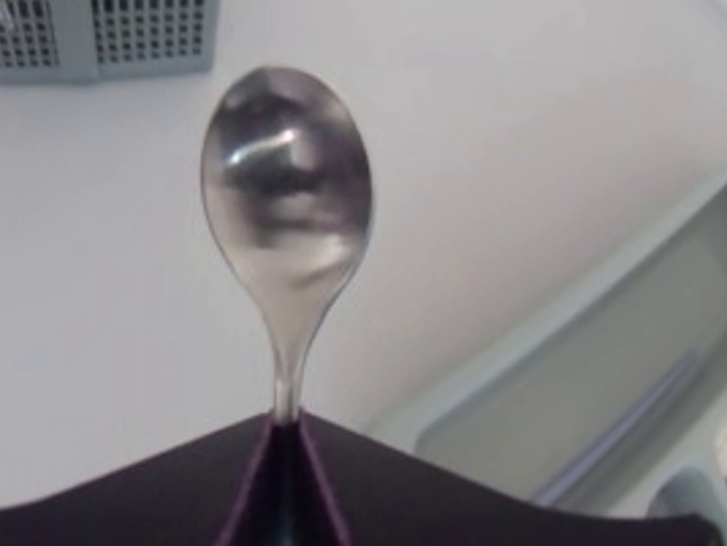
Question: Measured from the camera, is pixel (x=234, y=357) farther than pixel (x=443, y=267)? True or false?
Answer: false

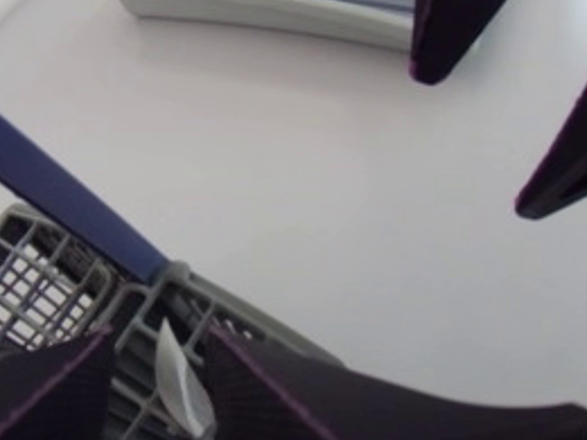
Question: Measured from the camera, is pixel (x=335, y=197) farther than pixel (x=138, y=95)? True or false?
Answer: false

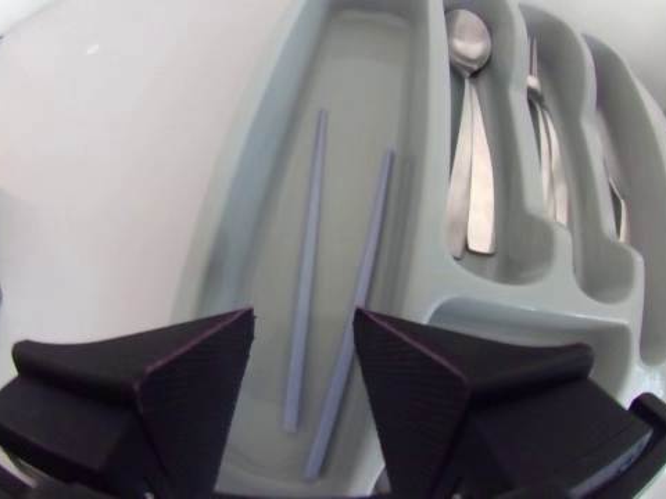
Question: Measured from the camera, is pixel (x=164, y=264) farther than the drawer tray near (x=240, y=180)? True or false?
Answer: true

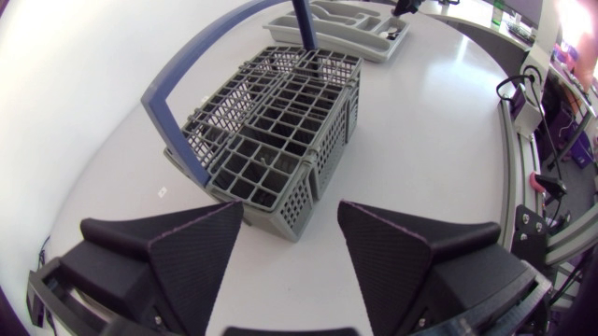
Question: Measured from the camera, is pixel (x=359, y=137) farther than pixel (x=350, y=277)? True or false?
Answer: true

